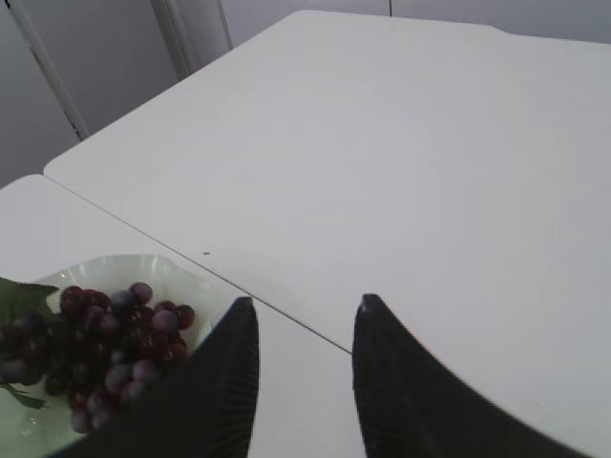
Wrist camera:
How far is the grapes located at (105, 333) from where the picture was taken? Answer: 13.7 in.
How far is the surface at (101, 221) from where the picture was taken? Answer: 21.4 in.
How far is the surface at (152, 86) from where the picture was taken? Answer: 49.0 in.
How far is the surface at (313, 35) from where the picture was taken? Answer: 34.0 in.
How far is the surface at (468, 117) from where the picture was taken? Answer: 22.4 in.
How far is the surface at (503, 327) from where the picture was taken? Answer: 13.8 in.
